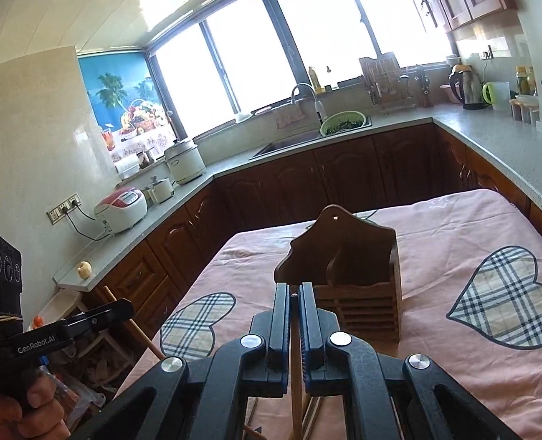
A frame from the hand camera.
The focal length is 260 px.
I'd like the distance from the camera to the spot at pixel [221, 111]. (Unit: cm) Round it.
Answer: 207
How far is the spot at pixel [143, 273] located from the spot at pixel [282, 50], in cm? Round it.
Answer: 178
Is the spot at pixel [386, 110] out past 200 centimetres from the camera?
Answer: no
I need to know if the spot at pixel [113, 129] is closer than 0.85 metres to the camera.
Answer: no
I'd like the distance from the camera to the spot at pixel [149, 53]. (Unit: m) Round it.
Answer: 1.91
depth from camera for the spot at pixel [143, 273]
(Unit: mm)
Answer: 1060
